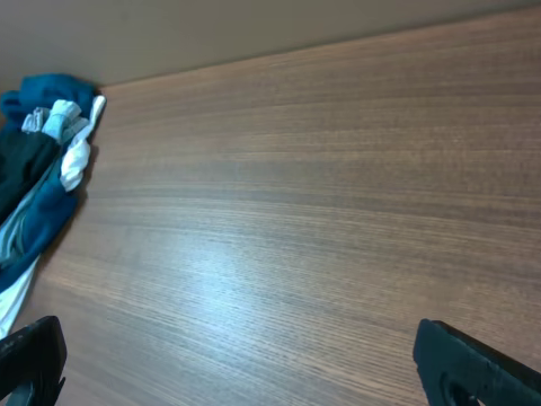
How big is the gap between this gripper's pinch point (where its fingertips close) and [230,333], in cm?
27.0

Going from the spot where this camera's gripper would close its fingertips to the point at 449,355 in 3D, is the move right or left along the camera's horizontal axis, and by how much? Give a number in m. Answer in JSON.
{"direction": "right", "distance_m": 0.046}

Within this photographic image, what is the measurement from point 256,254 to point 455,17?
331 millimetres

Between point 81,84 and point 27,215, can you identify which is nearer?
point 27,215

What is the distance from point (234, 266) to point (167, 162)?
20.6 cm

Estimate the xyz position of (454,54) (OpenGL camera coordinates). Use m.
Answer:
(0.189, 0.153, -0.385)

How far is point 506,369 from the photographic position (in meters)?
0.069

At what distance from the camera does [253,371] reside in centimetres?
32.1

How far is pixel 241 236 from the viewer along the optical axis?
39.3 cm

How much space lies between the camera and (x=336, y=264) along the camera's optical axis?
0.335m

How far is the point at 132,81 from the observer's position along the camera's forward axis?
2.168 ft

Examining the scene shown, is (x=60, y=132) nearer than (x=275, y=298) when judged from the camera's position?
No

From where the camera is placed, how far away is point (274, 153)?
42.8 cm

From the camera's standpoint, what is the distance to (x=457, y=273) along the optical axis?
290 millimetres

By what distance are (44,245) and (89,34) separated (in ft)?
1.111

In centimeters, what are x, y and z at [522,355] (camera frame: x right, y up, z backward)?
(16.7, -10.2, -25.2)

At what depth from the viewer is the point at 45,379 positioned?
3.25 inches

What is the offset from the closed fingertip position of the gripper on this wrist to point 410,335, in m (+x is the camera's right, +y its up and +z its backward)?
(0.113, -0.066, -0.189)

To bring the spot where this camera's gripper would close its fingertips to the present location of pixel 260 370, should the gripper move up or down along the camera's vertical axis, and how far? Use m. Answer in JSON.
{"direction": "down", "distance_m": 0.111}

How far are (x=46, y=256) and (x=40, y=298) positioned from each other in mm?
67

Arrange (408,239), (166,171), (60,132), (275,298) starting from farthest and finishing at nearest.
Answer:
(60,132) → (166,171) → (275,298) → (408,239)

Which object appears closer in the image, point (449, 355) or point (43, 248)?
point (449, 355)

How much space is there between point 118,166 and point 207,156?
17.3 cm

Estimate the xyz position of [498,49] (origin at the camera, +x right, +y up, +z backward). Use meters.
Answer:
(0.222, 0.150, -0.366)

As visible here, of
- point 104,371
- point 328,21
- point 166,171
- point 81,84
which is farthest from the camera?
point 81,84

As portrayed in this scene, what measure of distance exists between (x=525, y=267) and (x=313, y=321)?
0.164m

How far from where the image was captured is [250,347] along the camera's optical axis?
33.2 cm
